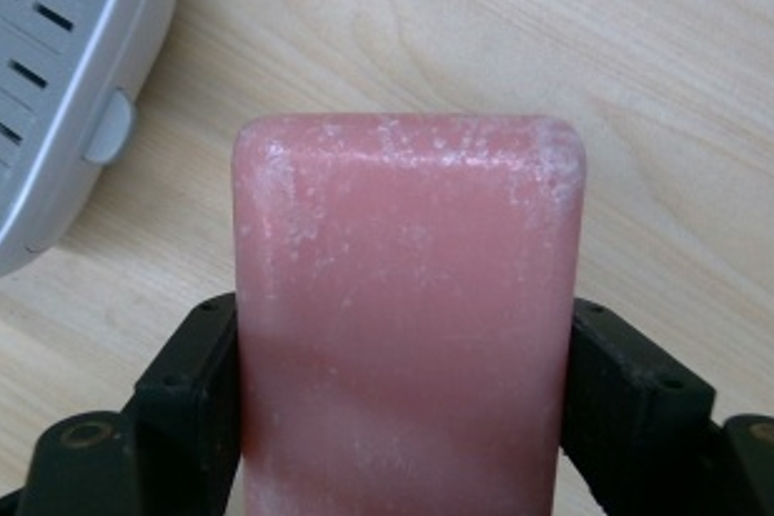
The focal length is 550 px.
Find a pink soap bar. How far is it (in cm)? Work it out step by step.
Position in the image: (409, 214)
Opposite edges: (241, 346), (567, 346)
Apparent size = 567 - 241 = 326 px
True size ≈ 5.0 cm
Distance = focal length * true size / apparent size = 550 * 5.0 / 326 = 8.4 cm
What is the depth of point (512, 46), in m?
0.172
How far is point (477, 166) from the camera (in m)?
0.076
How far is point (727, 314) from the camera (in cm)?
17.9
